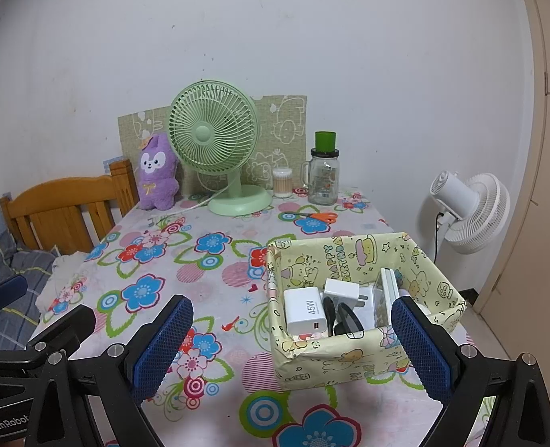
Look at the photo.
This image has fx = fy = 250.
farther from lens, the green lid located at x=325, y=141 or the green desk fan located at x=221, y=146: the green lid
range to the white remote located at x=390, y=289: 28.1 cm
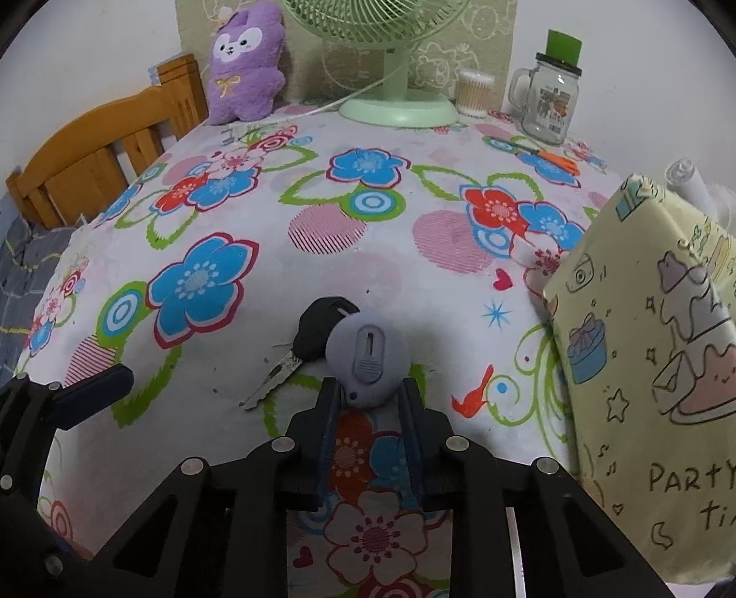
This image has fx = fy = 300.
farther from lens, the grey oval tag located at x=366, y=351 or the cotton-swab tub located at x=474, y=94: the cotton-swab tub
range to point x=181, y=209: 22.6 cm
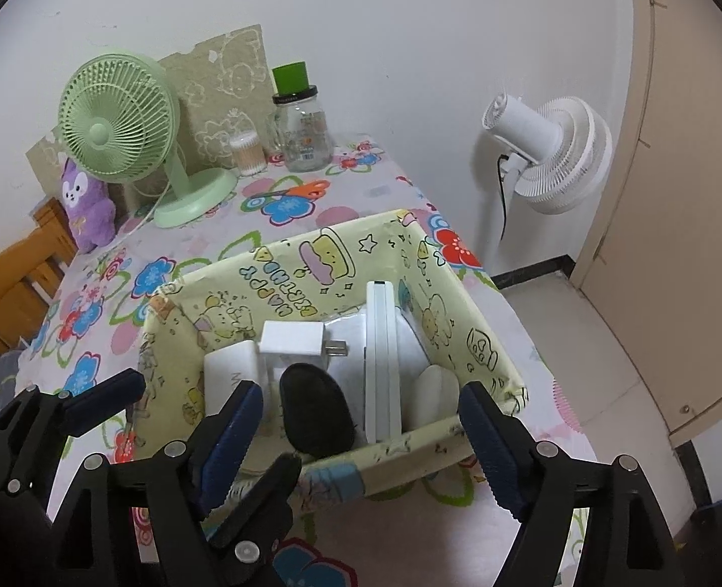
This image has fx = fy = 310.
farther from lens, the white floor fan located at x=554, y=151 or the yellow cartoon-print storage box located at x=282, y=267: the white floor fan
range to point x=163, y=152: 34.3 cm
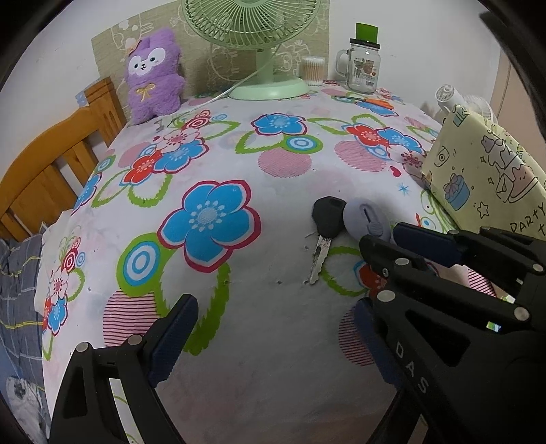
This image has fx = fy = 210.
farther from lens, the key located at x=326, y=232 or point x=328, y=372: the key located at x=326, y=232
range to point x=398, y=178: 18.5 cm
